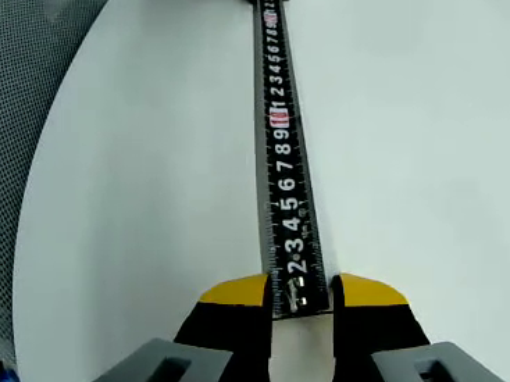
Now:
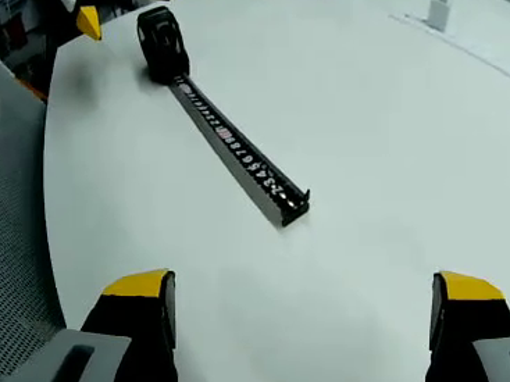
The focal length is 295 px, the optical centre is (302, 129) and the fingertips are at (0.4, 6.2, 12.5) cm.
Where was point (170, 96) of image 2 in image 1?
[250, 18]
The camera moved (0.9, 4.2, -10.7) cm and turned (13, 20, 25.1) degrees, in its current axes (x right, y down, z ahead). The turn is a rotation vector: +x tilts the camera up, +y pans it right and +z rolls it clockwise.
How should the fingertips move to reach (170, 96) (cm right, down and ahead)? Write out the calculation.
In image 1: (250, 18)
Lens distortion: too large to triangulate
Estimated depth ≈ 30.8 cm
Right of the camera ≈ -15.0 cm
Down from the camera ≈ -3.8 cm
Offset = (right, down, depth) − fingertips = (-15.0, -3.8, 30.8) − (0.4, 6.2, 12.5) = (-15.4, -10.0, 18.3) cm
If I closed now, would that point be between the fingertips? no
